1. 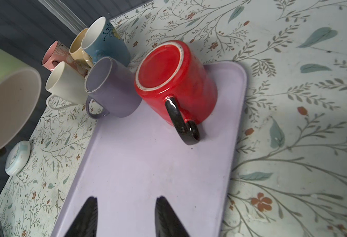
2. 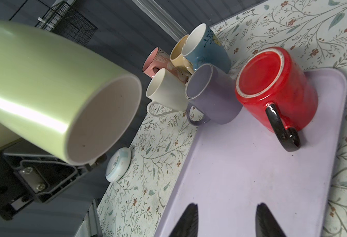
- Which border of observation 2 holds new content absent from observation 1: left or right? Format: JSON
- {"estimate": "left"}
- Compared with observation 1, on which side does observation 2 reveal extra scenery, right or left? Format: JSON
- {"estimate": "left"}
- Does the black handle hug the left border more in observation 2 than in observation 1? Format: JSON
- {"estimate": "no"}
